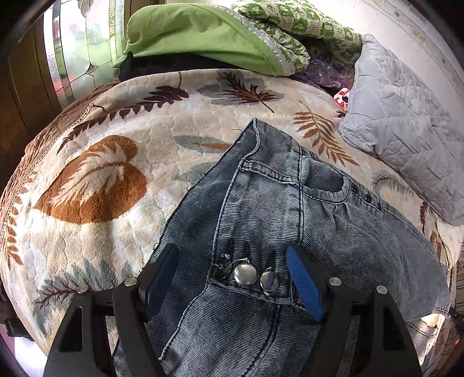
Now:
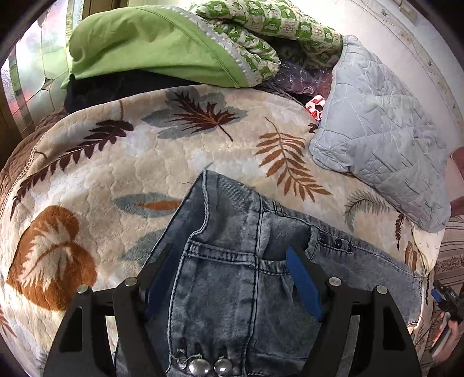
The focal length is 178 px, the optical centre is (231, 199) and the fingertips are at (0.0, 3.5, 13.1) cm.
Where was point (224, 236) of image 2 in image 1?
[271, 165]
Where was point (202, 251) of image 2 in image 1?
[255, 166]
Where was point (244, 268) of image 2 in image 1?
[290, 186]
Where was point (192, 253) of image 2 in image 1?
[245, 168]
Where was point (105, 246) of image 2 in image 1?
[160, 169]
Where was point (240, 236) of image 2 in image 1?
[285, 166]
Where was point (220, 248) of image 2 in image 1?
[269, 167]
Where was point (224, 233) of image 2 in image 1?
[271, 163]
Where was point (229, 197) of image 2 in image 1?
[274, 140]
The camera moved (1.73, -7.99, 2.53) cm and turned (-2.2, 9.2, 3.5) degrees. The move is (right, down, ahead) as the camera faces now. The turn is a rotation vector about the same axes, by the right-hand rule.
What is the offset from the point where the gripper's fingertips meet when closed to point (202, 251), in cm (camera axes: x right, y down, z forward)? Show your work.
Same point in image 1: (255, 166)
Lens distortion: small
Corrected for the turn = (255, 166) rotated by (2.2, -9.2, -3.5) degrees = (224, 159)
Parallax in y = 159 − 251 = -92 px
Pixels from centre = 159 − 199 = -40 px
Depth = (focal length × move down − pixels from centre × move ahead) ÷ parallax = (178 × (-7.99) − (-40) × 2.53) ÷ (-92) = (-1422.22 − (-101.2)) ÷ (-92) = -1321.02 ÷ (-92) = 14.4 cm
Right of the camera ≈ -2.4 cm
Down from the camera ≈ 4.4 cm
Offset = (right, down, depth) − fingertips = (-2.4, 4.4, 14.4) − (0.0, 3.5, 13.1) = (-2.4, 0.9, 1.3) cm
Between the fingers? maybe
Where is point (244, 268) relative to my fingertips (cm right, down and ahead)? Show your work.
Same point in image 1: (290, 186)
Lens distortion: small
Corrected for the turn = (290, 186) rotated by (2.2, -9.2, -3.5) degrees = (259, 177)
Parallax in y = 177 − 268 = -91 px
Pixels from centre = 177 − 199 = -22 px
Depth = (focal length × move down − pixels from centre × move ahead) ÷ parallax = (178 × (-7.99) − (-22) × 2.53) ÷ (-91) = (-1422.22 − (-55.66)) ÷ (-91) = -1366.56 ÷ (-91) = 15.0 cm
Right of the camera ≈ 1.1 cm
Down from the camera ≈ 6.1 cm
Offset = (right, down, depth) − fingertips = (1.1, 6.1, 15.0) − (0.0, 3.5, 13.1) = (1.1, 2.6, 1.9) cm
Between the fingers? no
